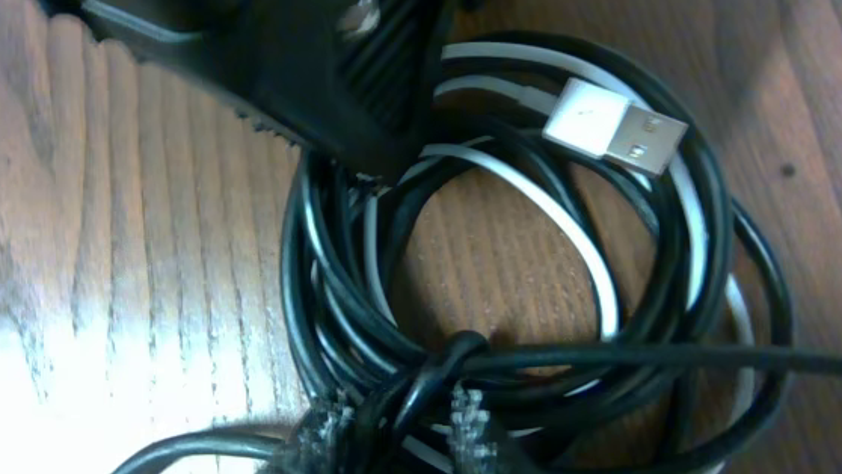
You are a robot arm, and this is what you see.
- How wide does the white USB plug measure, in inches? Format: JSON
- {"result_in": 0.5}
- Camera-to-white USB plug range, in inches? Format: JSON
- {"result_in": 4.0}
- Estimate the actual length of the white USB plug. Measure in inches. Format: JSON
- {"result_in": 1.0}
